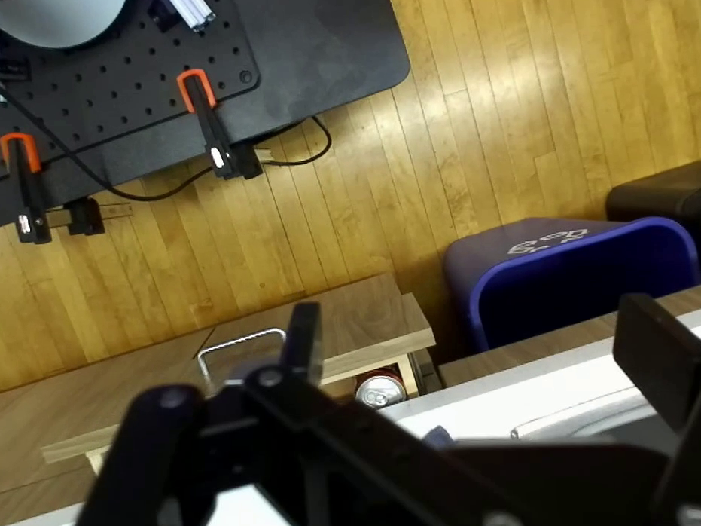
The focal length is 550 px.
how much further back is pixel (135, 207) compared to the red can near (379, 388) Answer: 0.73 m
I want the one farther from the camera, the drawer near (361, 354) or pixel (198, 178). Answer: Pixel (198, 178)
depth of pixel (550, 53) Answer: 1.31 m
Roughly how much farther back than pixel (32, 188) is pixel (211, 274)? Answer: 0.84 m
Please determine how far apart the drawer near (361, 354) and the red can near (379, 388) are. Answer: 0.04 m
